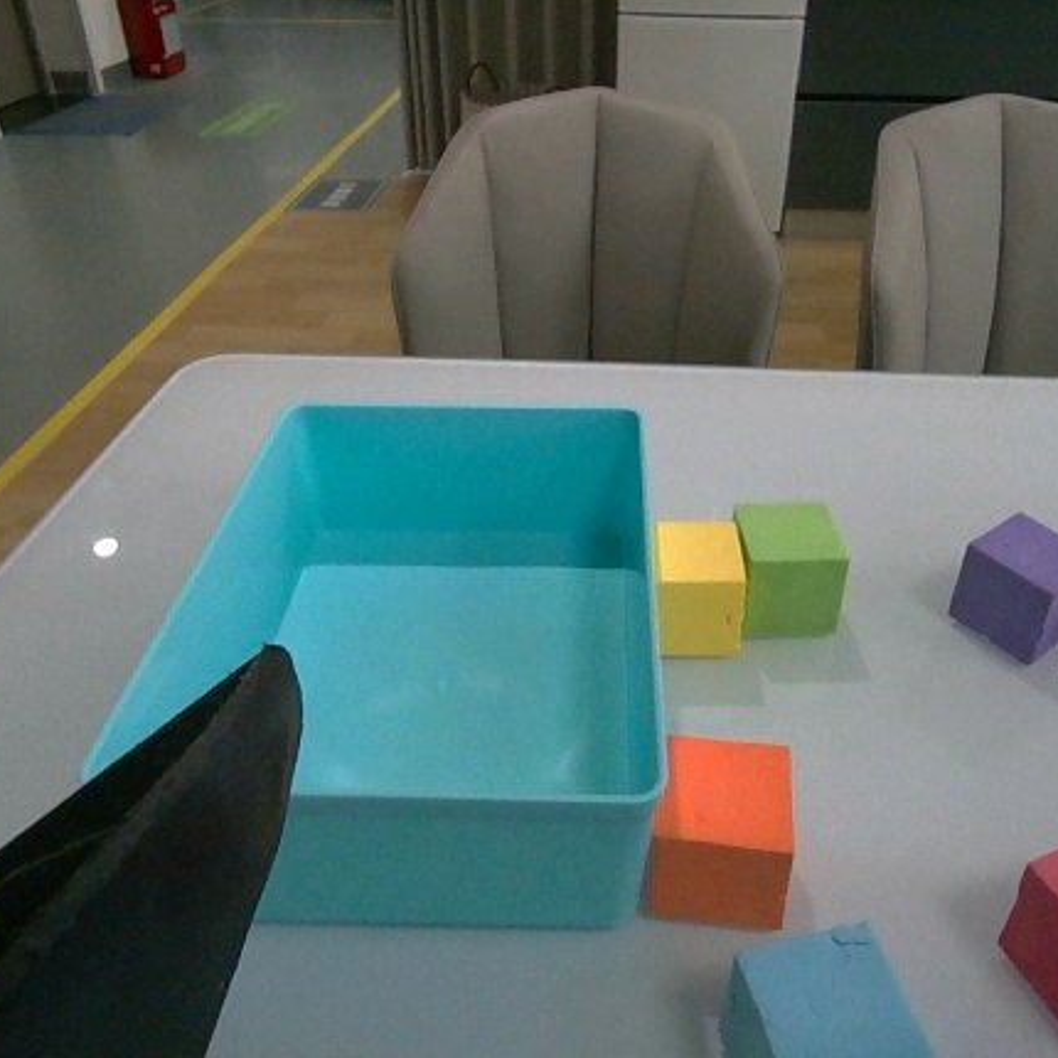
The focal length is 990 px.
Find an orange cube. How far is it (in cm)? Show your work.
Location: (724, 823)
Edge pixels: (715, 923), (734, 741)
Size in pixels = sqrt((734 - 715)^2 + (923 - 741)^2) = 183 px
True size ≈ 8.2 cm
Depth = focal length * true size / size in pixels = 990 * 8.2 / 183 = 44.4 cm
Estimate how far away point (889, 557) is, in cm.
69.8
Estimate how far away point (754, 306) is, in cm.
112.3
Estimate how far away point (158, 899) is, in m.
0.074
